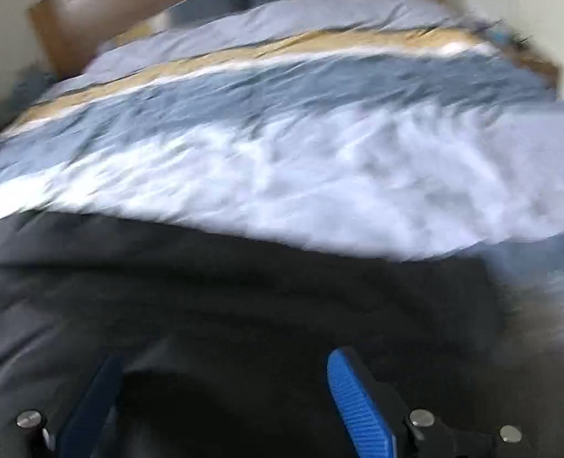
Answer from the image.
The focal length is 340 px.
What's the 3D distance the surface at (68,157) to the surface at (471,127) in millimetres? Answer in JSON.
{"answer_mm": 738}
Please tell me the depth of the surface at (261,74) as seen from the camera. (Unit: millimetres) Answer in JSON.
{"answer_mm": 721}
is the surface at (383,190) nearer to camera compared to the surface at (365,131)
Answer in JSON.
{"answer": true}
What's the spatial distance between the surface at (20,163) and the surface at (261,74) in millimetres? Answer in JSON.
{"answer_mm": 635}
How much more remote from the camera is the surface at (17,105) than the surface at (471,127) in millimetres? Answer in JSON.
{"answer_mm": 695}
is the surface at (20,163) closer than 280 mm to the camera
Answer in JSON.
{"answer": false}
So how far away from us is the surface at (68,157) in this picture in millimetres? Answer in JSON.
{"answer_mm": 584}
